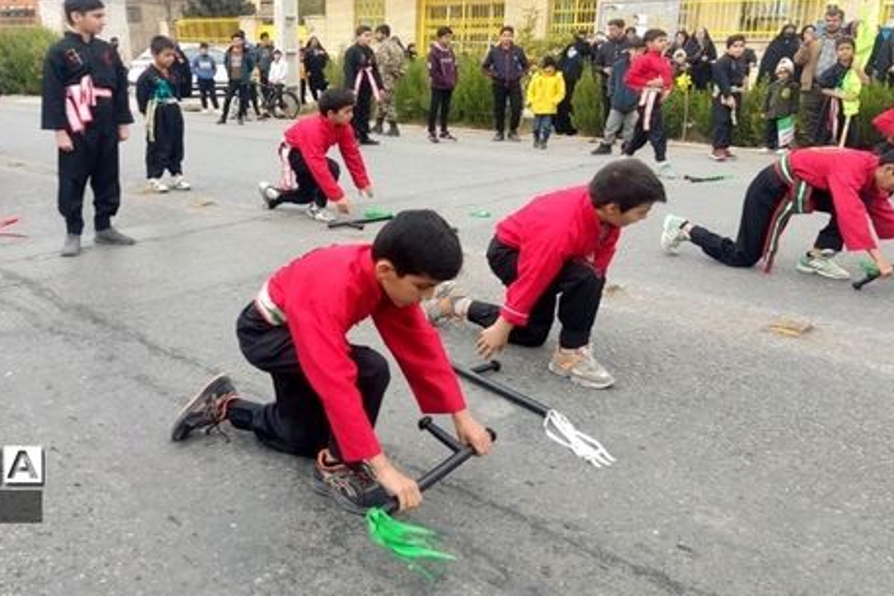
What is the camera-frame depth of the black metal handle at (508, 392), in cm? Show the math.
Edges: (453, 362), (549, 410)
True span parallel to the image plane ≈ 42.1 cm
Span in pixels = √((549 - 453)² + (410 - 362)²) = 107 px
Focal length ≈ 840 px
Depth = focal length · true span / span in pixels = 840 · 42.1 / 107 = 330.5 cm
